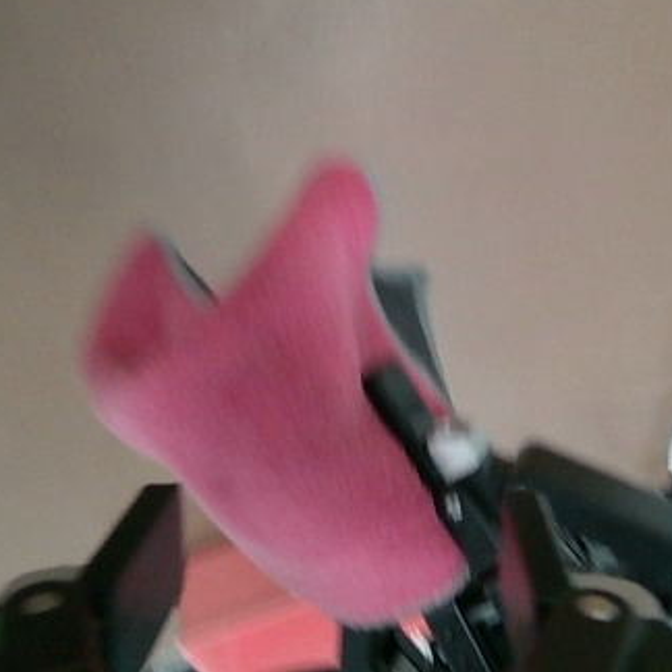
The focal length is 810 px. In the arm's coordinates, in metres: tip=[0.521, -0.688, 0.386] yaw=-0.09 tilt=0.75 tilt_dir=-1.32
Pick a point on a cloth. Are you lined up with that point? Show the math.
Cloth: at (281, 420)
Where the gripper would land, going straight down: (268, 293)
Offset right in the picture ≈ -0.004 m
Offset up in the picture ≈ -0.022 m
Picture right, in the arm's axes = (cos(yaw), sin(yaw)) = (cos(-0.09), sin(-0.09)) = (0.996, -0.090)
Picture up, in the arm's axes = (-sin(yaw), cos(yaw)) = (0.090, 0.996)
Move = offset right × picture right + offset up × picture up = -0.004 × (0.996, -0.090) + (-0.022) × (0.090, 0.996) = (-0.006, -0.022) m
New position = tip + move = (0.521, -0.688) + (-0.006, -0.022) = (0.515, -0.710) m
Distance to move = √((-0.006)² + (-0.022)²) = 0.023 m
Lined up (within 0.02 m)? 0.023 ≥ 0.02, so no
